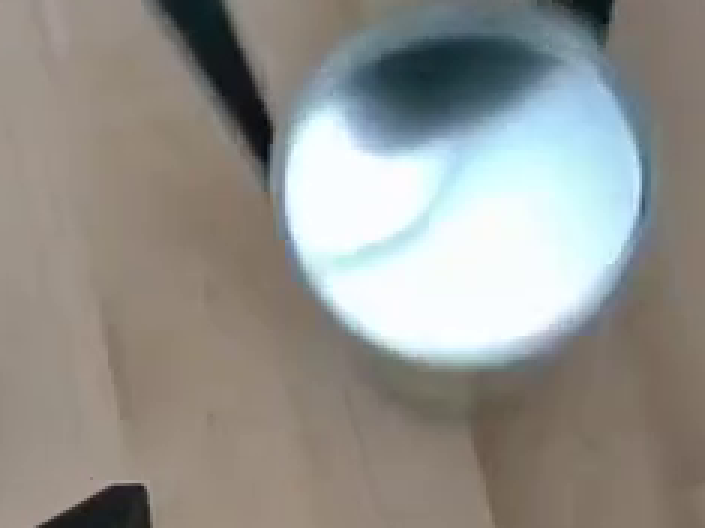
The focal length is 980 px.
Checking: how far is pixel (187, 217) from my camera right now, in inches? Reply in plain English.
11.0 inches or so.
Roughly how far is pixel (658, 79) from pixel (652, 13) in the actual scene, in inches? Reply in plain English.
Around 0.8 inches.
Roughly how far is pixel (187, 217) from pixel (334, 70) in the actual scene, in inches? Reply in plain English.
Looks like 4.6 inches.
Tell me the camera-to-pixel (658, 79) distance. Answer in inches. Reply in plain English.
I'd say 10.9 inches.
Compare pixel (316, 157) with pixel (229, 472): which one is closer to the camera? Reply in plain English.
It's pixel (316, 157).
